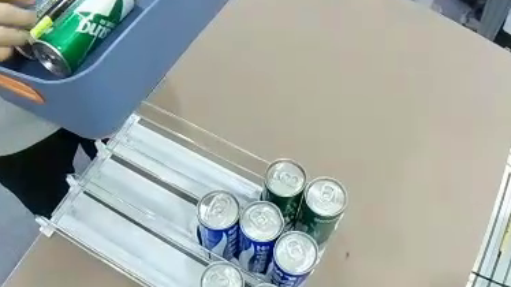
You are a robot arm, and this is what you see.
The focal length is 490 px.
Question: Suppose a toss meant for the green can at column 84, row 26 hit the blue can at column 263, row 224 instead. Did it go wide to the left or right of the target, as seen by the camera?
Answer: right

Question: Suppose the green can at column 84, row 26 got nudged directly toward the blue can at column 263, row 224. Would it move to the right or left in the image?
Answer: right

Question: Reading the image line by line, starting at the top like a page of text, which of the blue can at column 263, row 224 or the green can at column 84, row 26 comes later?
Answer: the blue can

